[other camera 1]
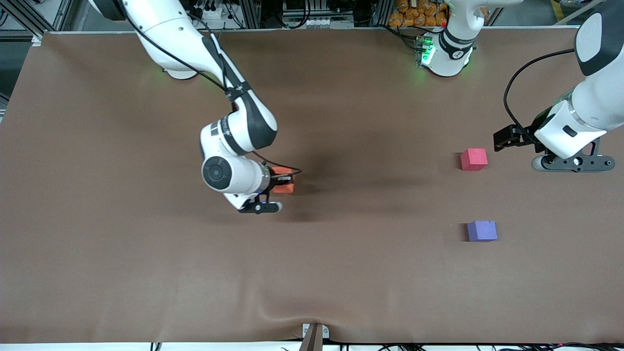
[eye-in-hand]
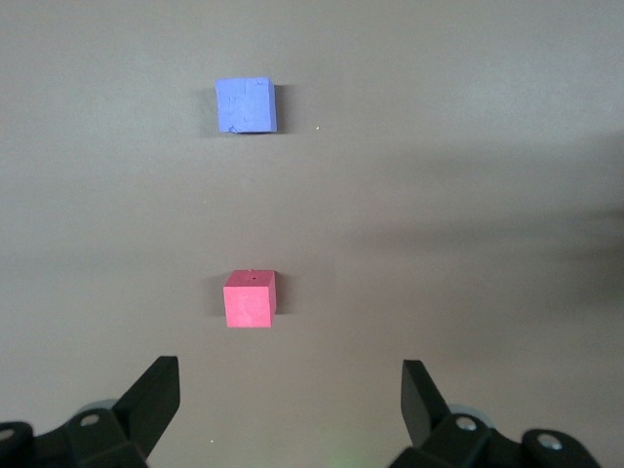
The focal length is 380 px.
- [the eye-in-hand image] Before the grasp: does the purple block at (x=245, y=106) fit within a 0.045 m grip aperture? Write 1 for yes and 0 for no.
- 0
